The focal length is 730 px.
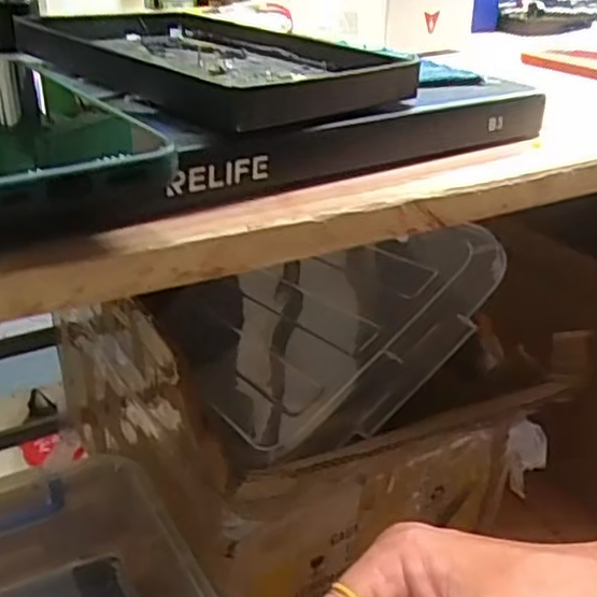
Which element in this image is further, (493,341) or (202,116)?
(493,341)

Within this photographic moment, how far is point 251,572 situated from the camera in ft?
2.149

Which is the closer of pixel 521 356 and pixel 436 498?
pixel 521 356

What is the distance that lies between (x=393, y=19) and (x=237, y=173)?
1.078 feet

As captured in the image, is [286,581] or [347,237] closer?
[347,237]

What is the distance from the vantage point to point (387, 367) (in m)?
0.602

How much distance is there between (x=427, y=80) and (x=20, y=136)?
0.710 feet

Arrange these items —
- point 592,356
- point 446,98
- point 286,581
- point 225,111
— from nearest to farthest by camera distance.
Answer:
point 225,111, point 446,98, point 592,356, point 286,581

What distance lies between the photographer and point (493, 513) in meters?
0.877

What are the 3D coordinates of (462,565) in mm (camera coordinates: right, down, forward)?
(59, 97, 262)

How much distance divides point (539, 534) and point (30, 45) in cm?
81.0

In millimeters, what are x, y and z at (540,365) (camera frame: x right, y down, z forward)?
(218, 60, 655)

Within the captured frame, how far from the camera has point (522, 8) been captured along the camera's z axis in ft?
2.241

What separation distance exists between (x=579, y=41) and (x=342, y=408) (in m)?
0.392

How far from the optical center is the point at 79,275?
21.8cm

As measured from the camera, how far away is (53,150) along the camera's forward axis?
0.376 metres

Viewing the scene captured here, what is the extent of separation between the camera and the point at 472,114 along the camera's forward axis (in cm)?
32.3

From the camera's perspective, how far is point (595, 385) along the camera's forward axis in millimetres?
624

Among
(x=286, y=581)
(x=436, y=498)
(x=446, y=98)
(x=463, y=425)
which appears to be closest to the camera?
(x=446, y=98)

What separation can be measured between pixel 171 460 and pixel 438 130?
1.372 feet

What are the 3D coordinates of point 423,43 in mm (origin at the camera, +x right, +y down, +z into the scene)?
(95, -194, 555)

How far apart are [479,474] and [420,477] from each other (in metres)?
0.095

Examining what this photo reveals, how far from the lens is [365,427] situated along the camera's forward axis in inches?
22.61
